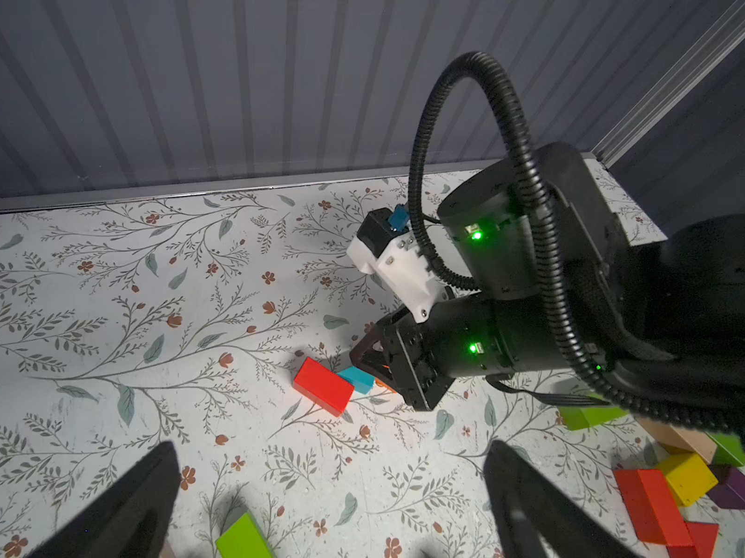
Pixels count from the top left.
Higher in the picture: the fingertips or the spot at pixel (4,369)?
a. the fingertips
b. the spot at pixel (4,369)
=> b
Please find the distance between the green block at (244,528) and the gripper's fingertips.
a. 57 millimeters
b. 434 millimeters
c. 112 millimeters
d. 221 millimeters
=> d
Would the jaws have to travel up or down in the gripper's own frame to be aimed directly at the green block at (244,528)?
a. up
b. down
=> b
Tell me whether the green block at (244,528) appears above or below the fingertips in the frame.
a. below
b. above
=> a
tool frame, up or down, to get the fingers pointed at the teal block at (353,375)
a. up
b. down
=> b
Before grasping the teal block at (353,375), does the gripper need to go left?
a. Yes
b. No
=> b
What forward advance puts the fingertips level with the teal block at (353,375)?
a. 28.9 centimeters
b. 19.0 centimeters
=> b
